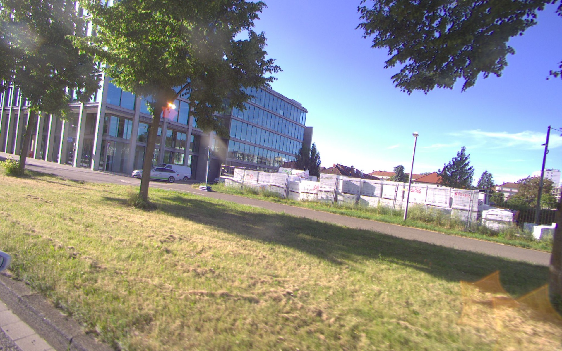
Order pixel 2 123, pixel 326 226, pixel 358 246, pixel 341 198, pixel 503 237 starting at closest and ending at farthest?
pixel 358 246 < pixel 326 226 < pixel 503 237 < pixel 341 198 < pixel 2 123

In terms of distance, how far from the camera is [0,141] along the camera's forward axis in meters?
48.1

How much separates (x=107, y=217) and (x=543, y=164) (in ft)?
103

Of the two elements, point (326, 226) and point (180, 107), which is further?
point (180, 107)

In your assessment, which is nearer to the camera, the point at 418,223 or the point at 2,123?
the point at 418,223

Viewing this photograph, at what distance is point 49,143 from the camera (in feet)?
125

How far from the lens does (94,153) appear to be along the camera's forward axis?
3229cm

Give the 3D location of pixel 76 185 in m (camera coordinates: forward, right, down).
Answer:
(13.69, -9.74, 0.11)

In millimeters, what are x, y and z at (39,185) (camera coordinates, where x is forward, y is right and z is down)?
(11867, -9989, 100)

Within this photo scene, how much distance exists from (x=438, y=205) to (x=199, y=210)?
1296 cm

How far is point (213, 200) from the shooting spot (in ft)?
46.5

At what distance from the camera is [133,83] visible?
7.31 metres

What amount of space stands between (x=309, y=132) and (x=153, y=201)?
199 ft

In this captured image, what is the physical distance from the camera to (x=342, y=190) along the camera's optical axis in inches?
749

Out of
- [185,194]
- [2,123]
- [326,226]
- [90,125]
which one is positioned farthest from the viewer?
[2,123]

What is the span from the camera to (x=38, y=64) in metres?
13.5

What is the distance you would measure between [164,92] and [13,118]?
54.8 metres

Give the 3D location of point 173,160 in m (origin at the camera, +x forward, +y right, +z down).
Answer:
(44.01, -16.57, -3.40)

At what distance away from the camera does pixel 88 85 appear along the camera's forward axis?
564 inches

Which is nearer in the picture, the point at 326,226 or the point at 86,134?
the point at 326,226

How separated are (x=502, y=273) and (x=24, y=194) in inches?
509

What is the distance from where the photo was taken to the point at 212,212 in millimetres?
10221

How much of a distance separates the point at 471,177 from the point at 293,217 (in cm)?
2359
